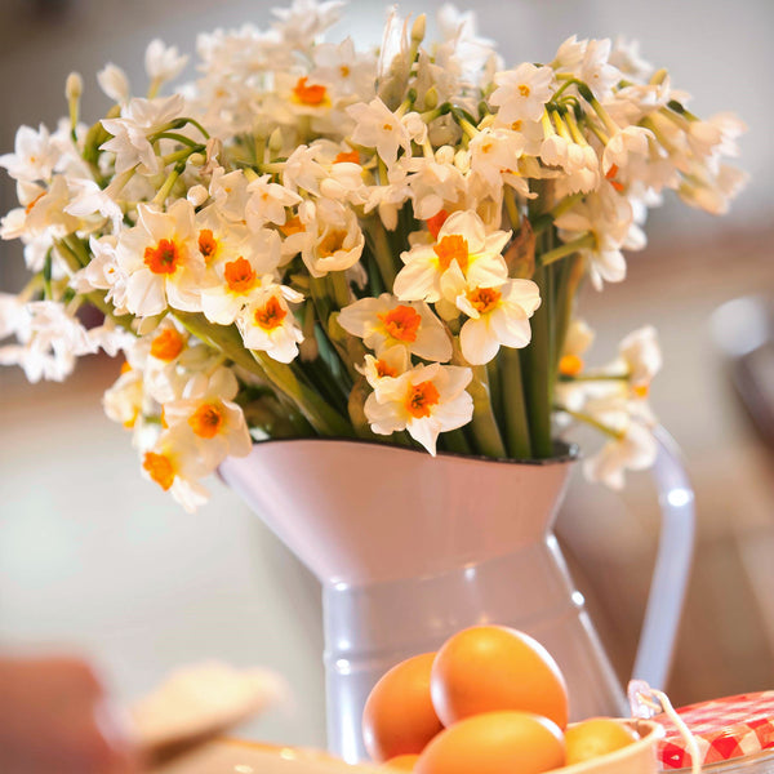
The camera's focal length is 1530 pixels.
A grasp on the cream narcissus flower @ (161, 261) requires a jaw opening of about 4.3 centimeters.
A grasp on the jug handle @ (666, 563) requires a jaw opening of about 1.6 centimeters.
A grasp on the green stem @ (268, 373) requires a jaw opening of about 0.9 centimeters.
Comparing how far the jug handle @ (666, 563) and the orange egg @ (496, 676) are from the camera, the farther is the jug handle.
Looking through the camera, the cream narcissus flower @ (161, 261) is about 56.9 centimeters away.
